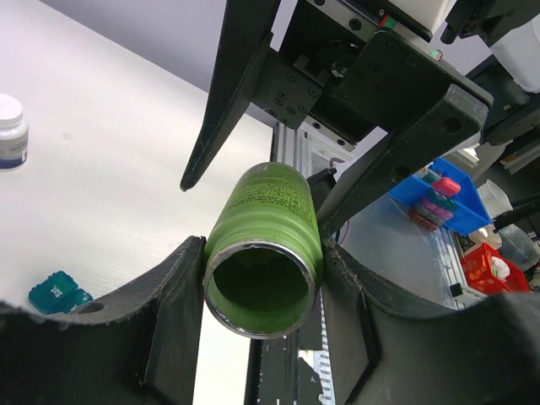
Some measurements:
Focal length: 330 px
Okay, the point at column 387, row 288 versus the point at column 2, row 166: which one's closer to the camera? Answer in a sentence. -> Looking at the point at column 387, row 288 and the point at column 2, row 166, the camera sits closer to the point at column 387, row 288.
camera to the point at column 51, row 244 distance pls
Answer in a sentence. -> The z-distance from the camera to the point at column 51, row 244 is 387 millimeters.
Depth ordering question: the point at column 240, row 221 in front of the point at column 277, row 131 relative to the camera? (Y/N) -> Y
